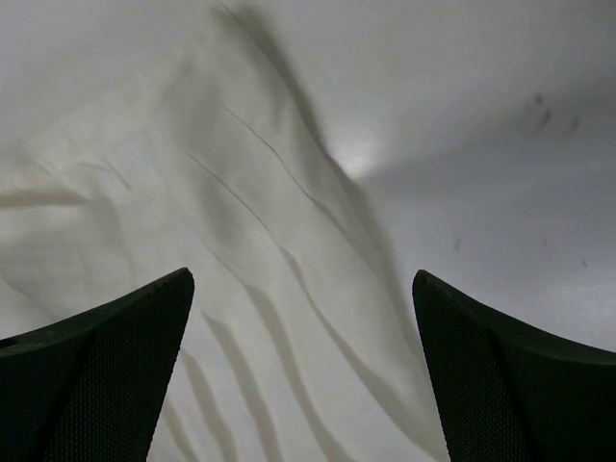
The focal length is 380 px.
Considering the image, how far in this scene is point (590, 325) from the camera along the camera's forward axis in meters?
0.22

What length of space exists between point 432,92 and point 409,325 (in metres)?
0.15

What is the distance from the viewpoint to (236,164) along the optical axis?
27.0 cm

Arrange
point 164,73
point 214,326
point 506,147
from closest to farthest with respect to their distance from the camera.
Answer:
1. point 506,147
2. point 164,73
3. point 214,326

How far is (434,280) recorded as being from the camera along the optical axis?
0.13 metres

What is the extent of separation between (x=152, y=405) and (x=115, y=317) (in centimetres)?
3.6

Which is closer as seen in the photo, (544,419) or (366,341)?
(544,419)

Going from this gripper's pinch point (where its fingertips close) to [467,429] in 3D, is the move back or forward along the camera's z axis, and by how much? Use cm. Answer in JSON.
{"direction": "back", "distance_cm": 5.5}

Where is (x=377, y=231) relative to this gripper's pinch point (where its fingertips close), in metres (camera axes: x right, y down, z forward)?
(0.046, -0.017, 0.097)

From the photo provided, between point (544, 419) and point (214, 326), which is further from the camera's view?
point (214, 326)

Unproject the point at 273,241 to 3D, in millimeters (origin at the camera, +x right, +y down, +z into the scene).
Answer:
(-31, 9, 274)

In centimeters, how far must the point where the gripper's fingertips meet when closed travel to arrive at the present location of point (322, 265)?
11.7

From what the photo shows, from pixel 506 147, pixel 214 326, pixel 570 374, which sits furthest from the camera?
pixel 214 326

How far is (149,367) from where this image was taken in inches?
4.34

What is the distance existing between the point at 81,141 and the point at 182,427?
280 millimetres

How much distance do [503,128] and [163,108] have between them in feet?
0.76

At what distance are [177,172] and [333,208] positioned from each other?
12.7 cm

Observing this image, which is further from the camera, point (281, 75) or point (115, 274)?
point (115, 274)

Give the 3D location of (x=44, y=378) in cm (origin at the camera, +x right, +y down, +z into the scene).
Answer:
(-5.0, 2.8, 6.8)

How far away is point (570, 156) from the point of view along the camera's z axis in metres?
0.20

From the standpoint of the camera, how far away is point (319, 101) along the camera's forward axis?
23.9 centimetres

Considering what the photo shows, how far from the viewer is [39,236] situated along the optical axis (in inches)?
14.46

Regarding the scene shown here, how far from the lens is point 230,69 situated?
25.4 cm

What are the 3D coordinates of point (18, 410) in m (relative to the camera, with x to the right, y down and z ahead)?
(-0.050, 0.031, 0.063)

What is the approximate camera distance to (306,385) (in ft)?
0.97

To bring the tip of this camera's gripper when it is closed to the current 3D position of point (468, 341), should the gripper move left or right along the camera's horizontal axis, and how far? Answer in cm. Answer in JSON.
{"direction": "right", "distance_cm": 4.4}

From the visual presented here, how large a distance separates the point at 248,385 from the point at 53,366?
0.883 feet
